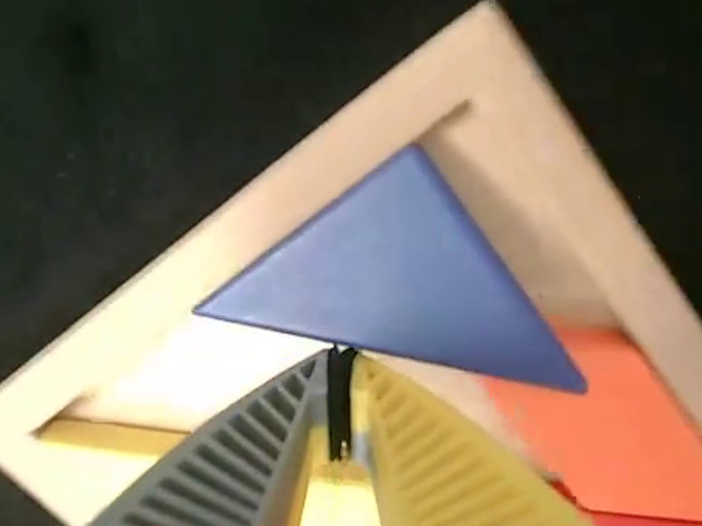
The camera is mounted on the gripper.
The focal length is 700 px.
depth of the dark blue triangle at x=390, y=272 Answer: 11.3 cm.
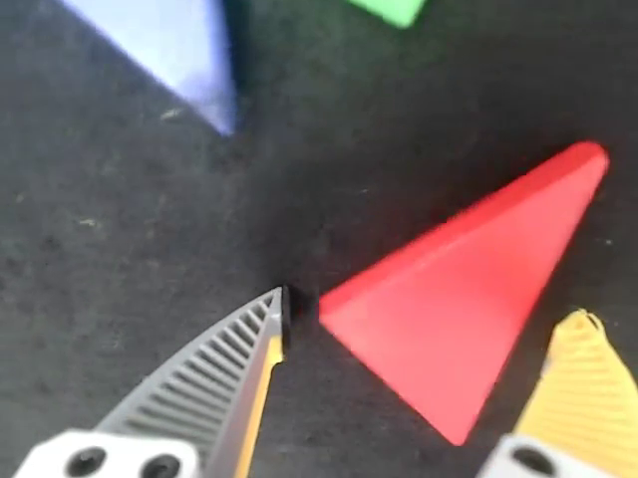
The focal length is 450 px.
depth of the red triangle at x=469, y=299 Answer: 10.7 cm.
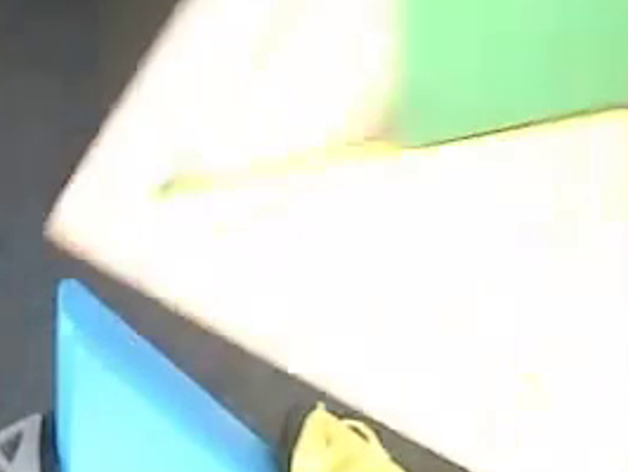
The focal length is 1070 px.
depth of the wooden tray at x=119, y=215 Answer: 15.6 cm.
